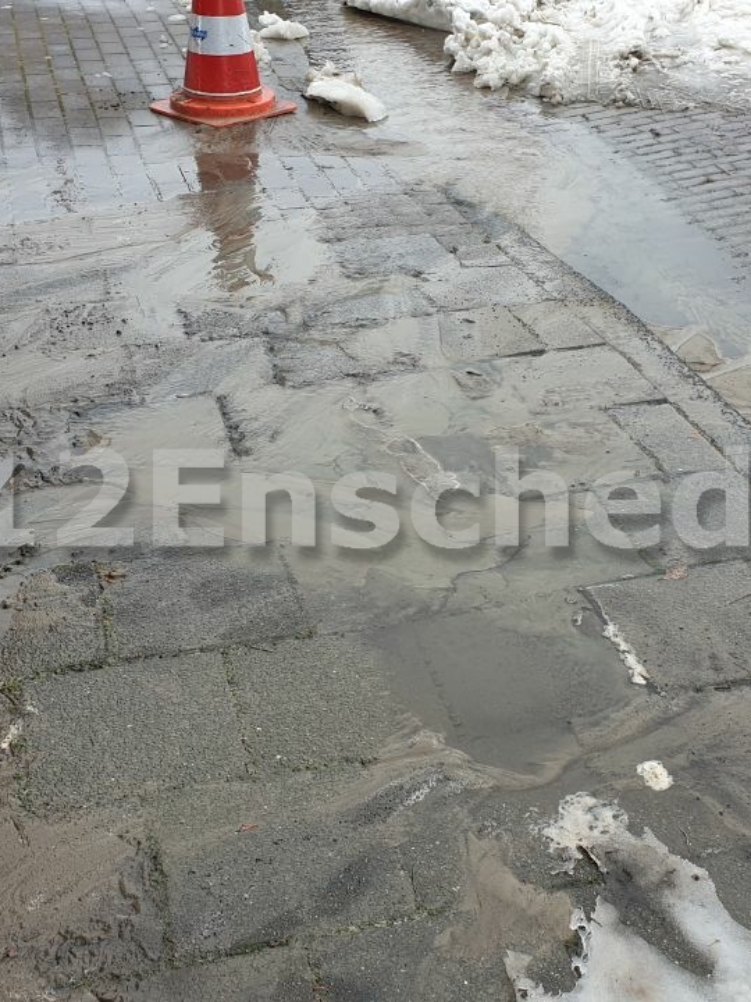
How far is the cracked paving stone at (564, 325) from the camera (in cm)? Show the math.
Edge pixels: (512, 310), (604, 342)
True size ≈ 36.8 cm
Size in pixels = √((604 − 512)² + (342 − 310)²) = 97 px
Focal length ≈ 1260 px
Distance = focal length × true size ÷ size in pixels = 1260 × 36.8 ÷ 97 = 478.0 cm
